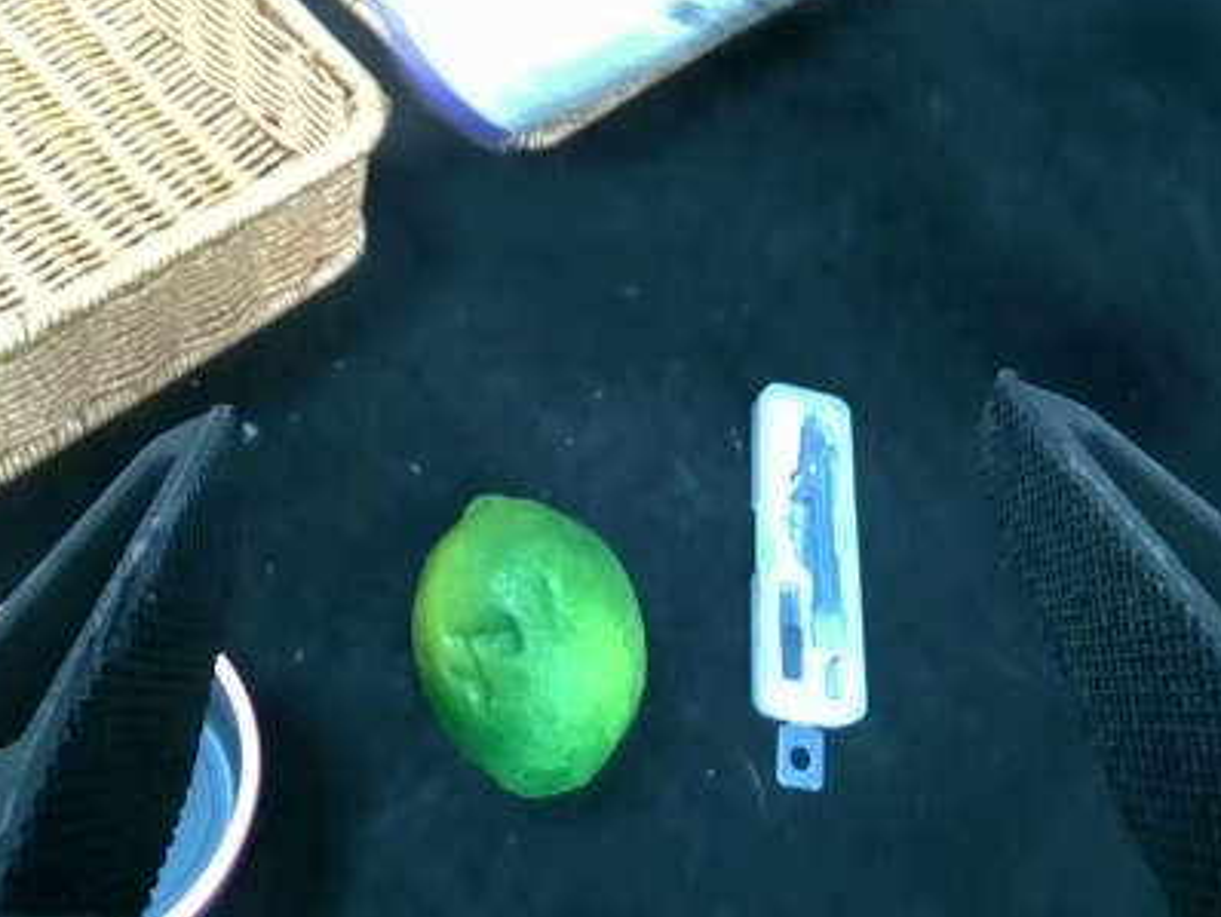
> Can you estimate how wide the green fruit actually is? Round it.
Approx. 7 centimetres
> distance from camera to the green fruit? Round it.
Approx. 26 centimetres
